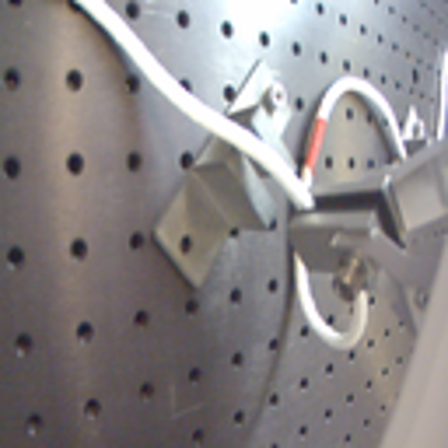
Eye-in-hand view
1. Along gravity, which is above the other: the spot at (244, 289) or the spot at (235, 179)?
the spot at (235, 179)
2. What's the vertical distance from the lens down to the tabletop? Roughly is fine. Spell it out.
fourteen centimetres
